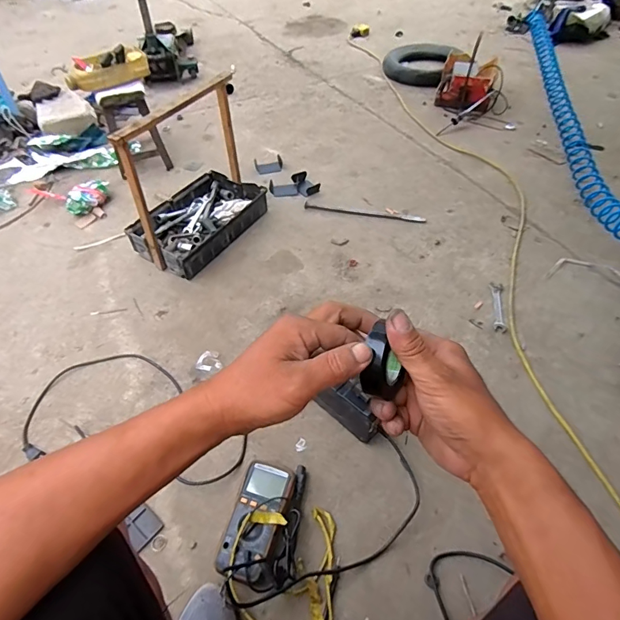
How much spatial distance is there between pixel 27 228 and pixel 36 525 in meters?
1.101

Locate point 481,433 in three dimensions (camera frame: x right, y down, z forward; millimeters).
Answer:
(119, 86, 290)

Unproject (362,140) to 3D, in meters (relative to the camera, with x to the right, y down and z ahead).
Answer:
(0.169, -0.548, 1.352)

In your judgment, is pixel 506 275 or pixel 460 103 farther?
pixel 460 103

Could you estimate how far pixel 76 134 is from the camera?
4.312 ft

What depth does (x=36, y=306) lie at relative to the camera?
966 mm

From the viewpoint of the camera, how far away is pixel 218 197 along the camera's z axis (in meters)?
1.131

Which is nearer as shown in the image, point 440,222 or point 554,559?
point 554,559

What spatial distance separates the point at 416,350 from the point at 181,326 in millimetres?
717

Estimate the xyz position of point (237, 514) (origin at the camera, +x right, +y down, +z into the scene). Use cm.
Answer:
(-11.7, 33.0, 67.4)

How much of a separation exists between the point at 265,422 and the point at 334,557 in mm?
495

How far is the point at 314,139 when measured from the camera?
53.44 inches

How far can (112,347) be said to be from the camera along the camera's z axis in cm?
89.3

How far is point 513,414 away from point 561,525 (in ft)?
2.030

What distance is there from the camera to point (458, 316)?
3.105ft

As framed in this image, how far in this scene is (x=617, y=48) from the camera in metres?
1.561

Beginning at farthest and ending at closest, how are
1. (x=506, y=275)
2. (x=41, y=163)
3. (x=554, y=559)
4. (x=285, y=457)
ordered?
1. (x=41, y=163)
2. (x=506, y=275)
3. (x=285, y=457)
4. (x=554, y=559)

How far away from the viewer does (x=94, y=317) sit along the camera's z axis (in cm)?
94.2

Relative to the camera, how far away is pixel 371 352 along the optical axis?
312 millimetres

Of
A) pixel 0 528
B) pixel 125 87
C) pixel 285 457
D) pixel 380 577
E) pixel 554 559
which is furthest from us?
pixel 125 87

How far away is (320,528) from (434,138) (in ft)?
3.854

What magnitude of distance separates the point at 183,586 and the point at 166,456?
0.503m

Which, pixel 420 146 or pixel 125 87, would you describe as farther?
pixel 420 146
